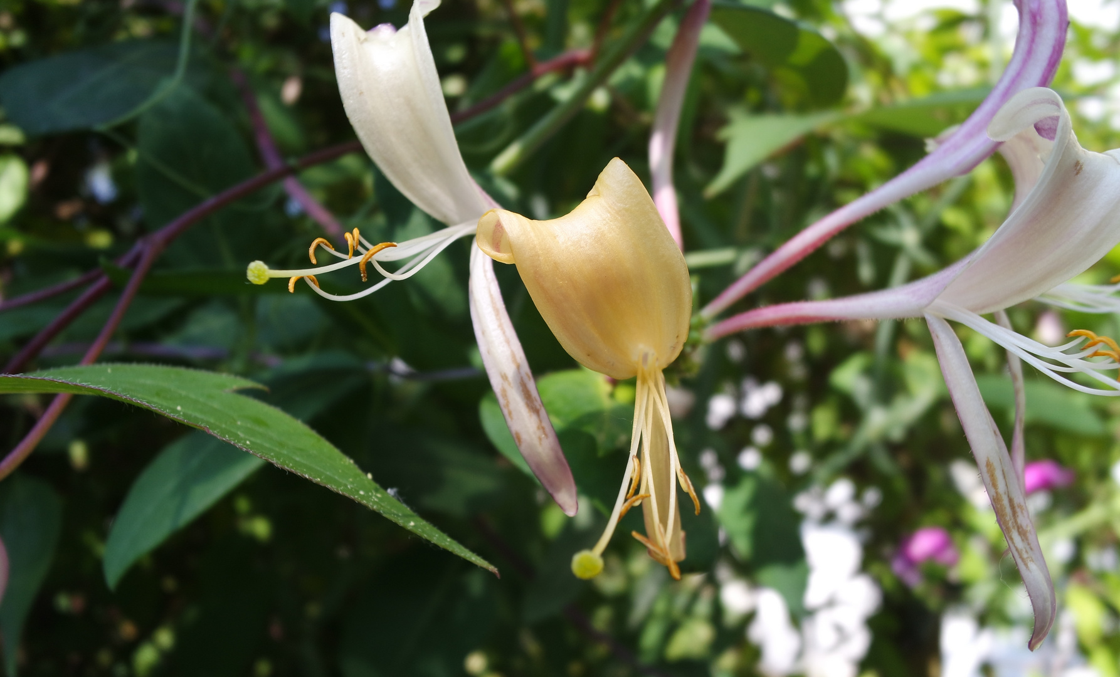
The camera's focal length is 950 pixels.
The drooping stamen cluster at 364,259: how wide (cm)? around 0.5 cm
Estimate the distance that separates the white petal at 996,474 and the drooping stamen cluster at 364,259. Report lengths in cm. around 4.9 cm
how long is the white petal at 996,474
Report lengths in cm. around 2.4 cm
